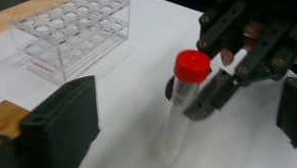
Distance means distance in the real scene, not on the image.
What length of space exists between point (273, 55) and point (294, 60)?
0.048 feet

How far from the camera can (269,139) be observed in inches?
10.71

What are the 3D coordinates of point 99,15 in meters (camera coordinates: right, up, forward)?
(-0.070, 0.099, 0.327)

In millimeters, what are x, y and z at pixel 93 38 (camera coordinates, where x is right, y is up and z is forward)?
(-87, 73, 366)

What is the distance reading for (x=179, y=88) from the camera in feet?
0.459

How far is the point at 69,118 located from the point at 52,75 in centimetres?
26.1

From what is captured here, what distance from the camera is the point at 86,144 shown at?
0.094m

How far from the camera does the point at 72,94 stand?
0.282 feet

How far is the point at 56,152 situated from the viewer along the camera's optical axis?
0.074 meters

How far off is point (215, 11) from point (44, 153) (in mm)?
159

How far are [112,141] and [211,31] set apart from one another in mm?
162

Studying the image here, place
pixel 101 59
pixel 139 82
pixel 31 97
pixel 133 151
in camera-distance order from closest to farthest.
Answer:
pixel 133 151, pixel 31 97, pixel 139 82, pixel 101 59

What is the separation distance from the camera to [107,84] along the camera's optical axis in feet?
1.053

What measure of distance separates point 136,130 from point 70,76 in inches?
5.04

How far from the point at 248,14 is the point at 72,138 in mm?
162

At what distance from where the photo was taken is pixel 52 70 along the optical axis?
0.320m

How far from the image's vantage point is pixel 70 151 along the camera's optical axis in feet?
0.270

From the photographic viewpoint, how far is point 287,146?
266 millimetres

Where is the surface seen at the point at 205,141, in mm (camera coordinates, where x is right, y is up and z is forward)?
(69, -69, 264)

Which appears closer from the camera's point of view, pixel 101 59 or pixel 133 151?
pixel 133 151

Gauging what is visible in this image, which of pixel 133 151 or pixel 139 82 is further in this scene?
pixel 139 82

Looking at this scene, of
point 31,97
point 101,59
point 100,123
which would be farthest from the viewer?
point 101,59
